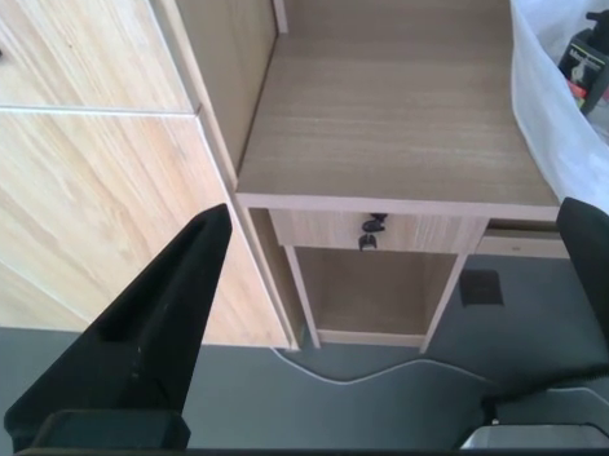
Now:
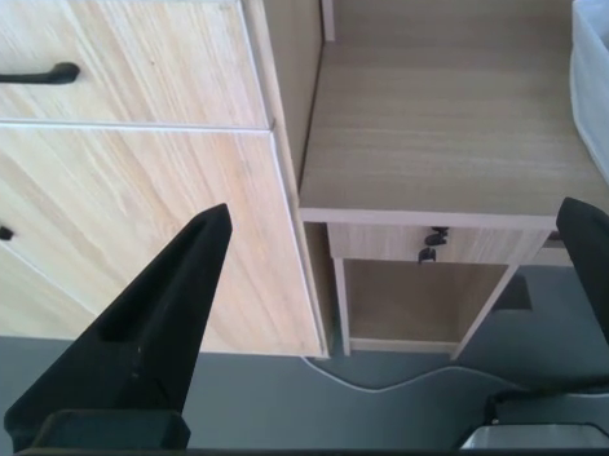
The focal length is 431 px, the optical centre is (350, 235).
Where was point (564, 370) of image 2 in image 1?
[531, 364]
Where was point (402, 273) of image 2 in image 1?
[372, 266]
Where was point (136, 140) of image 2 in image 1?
[68, 123]
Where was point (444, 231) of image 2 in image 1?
[381, 218]
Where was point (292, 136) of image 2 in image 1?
[228, 122]
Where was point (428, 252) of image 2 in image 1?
[367, 239]
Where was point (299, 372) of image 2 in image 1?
[271, 365]
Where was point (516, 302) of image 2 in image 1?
[487, 297]
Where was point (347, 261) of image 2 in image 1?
[298, 249]
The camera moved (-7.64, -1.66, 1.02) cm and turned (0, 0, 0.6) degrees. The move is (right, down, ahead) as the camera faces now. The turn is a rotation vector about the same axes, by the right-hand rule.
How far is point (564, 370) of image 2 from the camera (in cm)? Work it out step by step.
Same point in image 1: (531, 364)
Lens distortion: small
Corrected for the turn = (531, 364) rotated by (0, 0, -0.6) degrees = (532, 362)
Disparity in x = 532 - 564 = -32 px
Pixels from centre = 532 - 350 = 182 px
Depth = (focal length * move right - pixels from centre * move ahead) / disparity = (431 * (-7.64) - 182 * 1.02) / (-32) = (-3292.84 - 185.64) / (-32) = -3478.48 / (-32) = 108.7 cm
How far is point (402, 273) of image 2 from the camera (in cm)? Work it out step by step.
Same point in image 1: (372, 266)
Lens distortion: small
Corrected for the turn = (372, 266) rotated by (0, 0, -0.6) degrees = (372, 266)
Disparity in x = 372 - 402 = -30 px
Pixels from centre = 372 - 350 = 22 px
Depth = (focal length * move right - pixels from centre * move ahead) / disparity = (431 * (-7.64) - 22 * 1.02) / (-30) = (-3292.84 - 22.44) / (-30) = -3315.28 / (-30) = 110.5 cm
